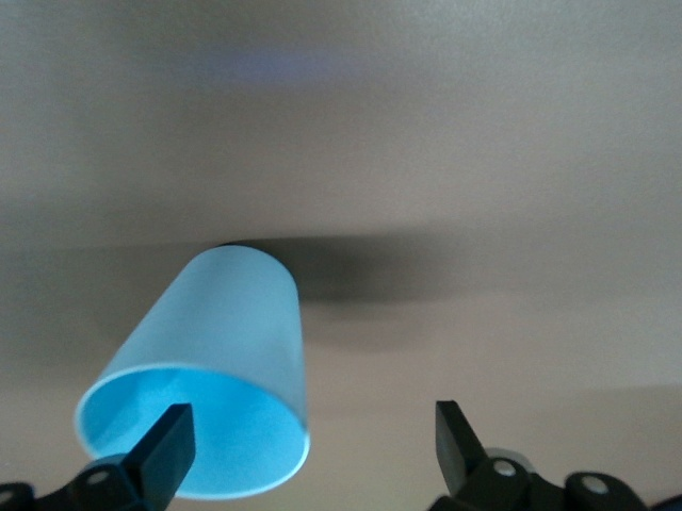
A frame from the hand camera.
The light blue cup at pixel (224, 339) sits 14 cm from the camera.
